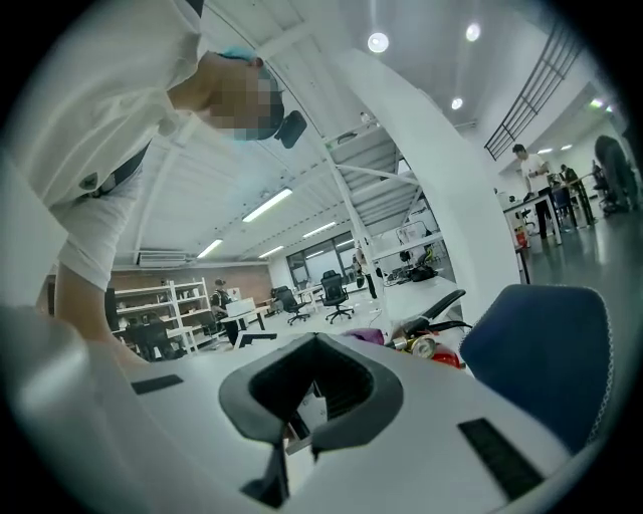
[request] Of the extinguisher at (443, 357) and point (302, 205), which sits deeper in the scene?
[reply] Looks like point (302, 205).
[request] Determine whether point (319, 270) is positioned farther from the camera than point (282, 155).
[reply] Yes.
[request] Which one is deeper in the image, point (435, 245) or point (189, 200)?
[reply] The more distant is point (435, 245).
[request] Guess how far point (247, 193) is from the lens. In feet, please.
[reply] Point (247, 193) sits about 8.3 ft away.
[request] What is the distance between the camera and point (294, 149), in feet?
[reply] Maybe 6.2 ft.
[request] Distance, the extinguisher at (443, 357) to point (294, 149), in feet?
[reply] Just about 8.3 ft.
